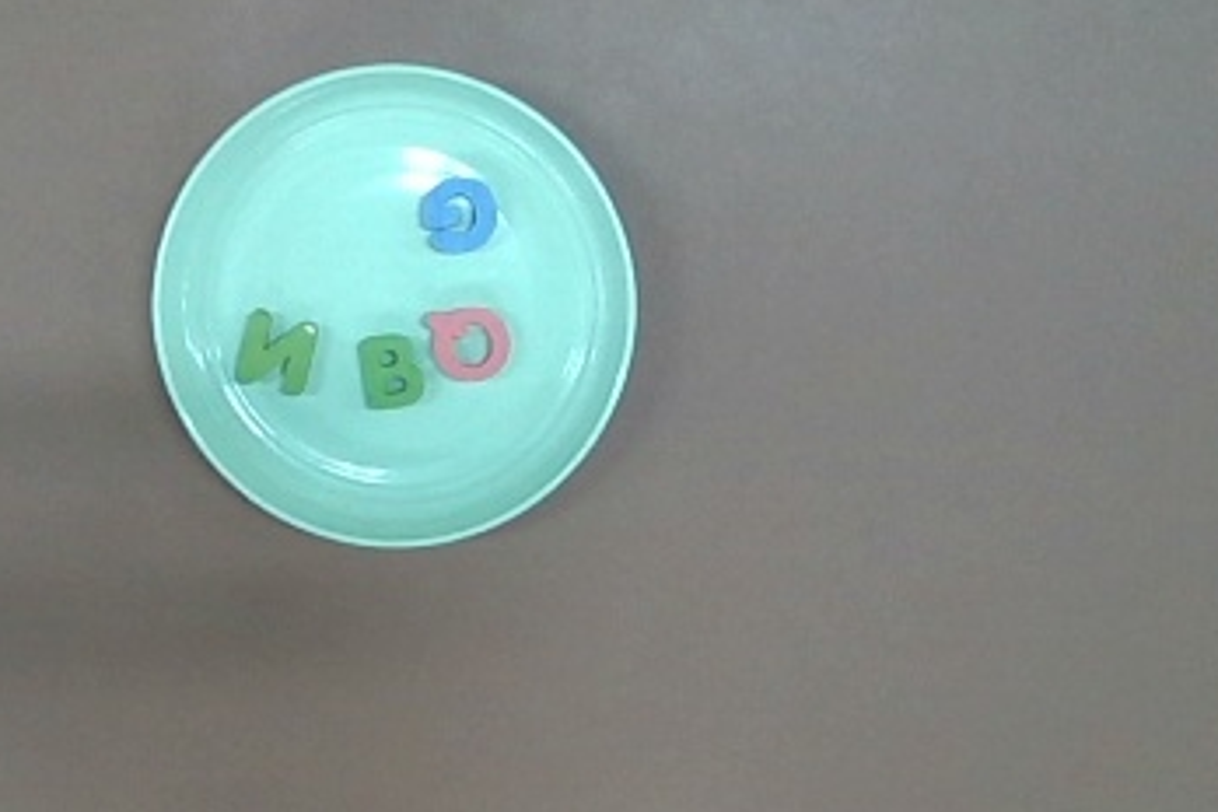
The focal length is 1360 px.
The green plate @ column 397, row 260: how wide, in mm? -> 197 millimeters
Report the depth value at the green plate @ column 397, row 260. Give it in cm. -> 57.2 centimeters
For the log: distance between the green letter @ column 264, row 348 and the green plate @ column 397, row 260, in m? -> 0.068 meters
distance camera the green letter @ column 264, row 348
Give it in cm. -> 57.7 centimeters
